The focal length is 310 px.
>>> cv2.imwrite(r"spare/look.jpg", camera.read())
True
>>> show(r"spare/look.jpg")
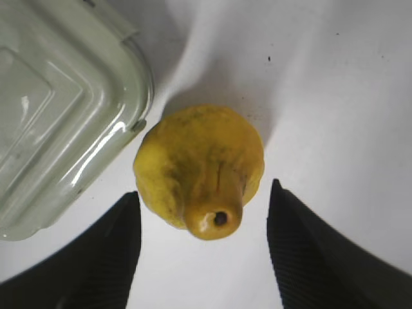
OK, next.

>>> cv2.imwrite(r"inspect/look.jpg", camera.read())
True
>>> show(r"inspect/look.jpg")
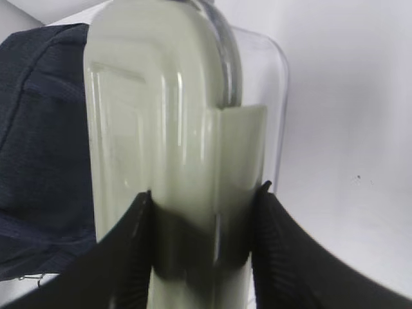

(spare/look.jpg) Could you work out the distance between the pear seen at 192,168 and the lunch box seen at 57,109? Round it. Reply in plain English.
I get 3 inches.

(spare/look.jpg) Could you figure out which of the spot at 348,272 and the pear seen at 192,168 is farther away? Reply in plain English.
It's the pear seen at 192,168.

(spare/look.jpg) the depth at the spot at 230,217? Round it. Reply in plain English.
5 inches from the camera.

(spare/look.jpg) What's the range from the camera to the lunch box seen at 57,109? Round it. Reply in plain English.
6 inches or so.

